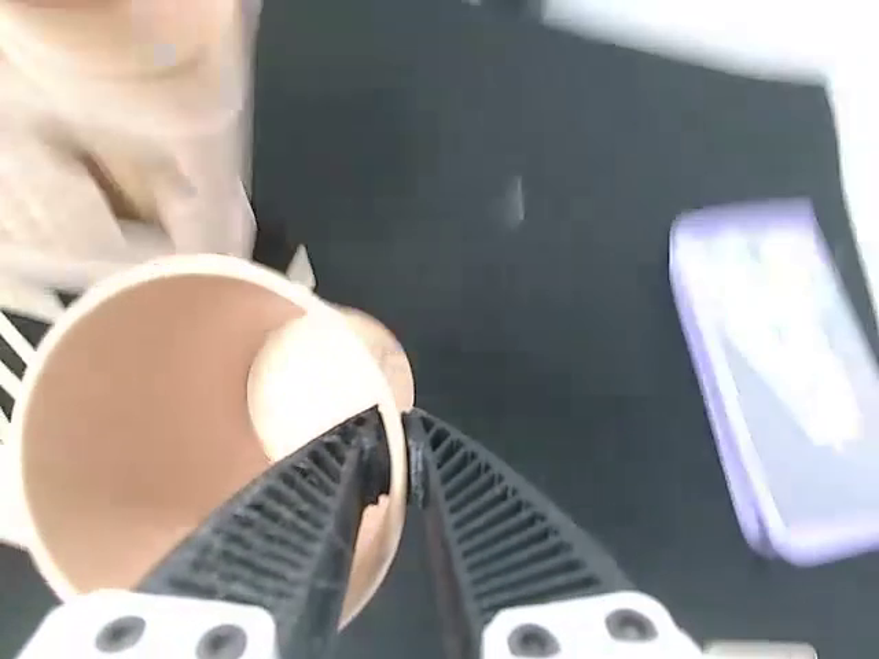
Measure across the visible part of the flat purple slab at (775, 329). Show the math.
True size ~ 24.3 cm
Endpoints: (739, 203), (842, 558)
Size in pixels = sqrt((842 - 739)**2 + (558 - 203)**2) = 370 px
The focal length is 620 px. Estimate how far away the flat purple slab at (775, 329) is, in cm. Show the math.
Depth = focal length * true size / size in pixels = 620 * 24.3 / 370 = 40.7 cm
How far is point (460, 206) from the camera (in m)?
0.391
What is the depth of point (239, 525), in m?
0.094
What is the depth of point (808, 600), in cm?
37.3
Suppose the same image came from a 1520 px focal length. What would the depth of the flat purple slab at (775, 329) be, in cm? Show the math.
Depth = focal length * true size / size in pixels = 1520 * 24.3 / 370 = 99.8 cm
